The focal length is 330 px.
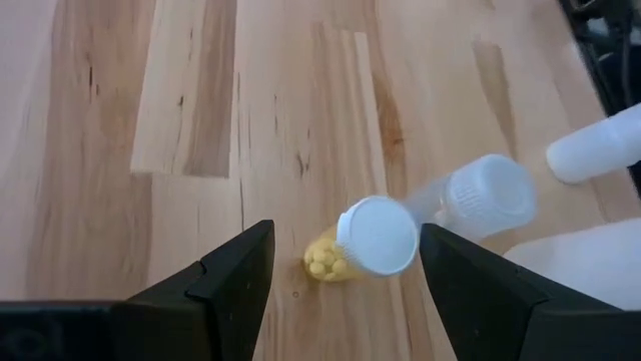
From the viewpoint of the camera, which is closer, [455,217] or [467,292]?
[467,292]

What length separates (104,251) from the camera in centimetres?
13.3

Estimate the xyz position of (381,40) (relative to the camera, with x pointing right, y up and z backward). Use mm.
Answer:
(41, 100, -227)

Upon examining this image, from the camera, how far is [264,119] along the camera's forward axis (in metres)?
0.177

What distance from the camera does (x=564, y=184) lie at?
0.771ft

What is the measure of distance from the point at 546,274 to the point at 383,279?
77 mm

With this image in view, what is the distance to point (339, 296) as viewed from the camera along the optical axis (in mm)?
156

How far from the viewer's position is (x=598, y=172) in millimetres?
225

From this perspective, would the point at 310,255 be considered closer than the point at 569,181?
Yes

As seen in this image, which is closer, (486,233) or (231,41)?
(486,233)

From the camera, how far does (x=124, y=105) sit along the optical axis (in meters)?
0.156

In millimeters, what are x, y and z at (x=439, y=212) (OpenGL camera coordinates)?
(55, -14, -154)

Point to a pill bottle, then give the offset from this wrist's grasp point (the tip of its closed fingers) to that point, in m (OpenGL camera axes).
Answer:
(366, 241), offset (0.004, 0.000, 0.003)

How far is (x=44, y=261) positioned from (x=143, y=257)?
1.37 inches

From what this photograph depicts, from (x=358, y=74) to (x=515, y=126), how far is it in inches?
5.02

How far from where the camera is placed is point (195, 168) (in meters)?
0.156

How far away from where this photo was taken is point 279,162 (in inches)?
6.74

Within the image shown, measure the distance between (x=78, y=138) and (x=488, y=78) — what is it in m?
0.268
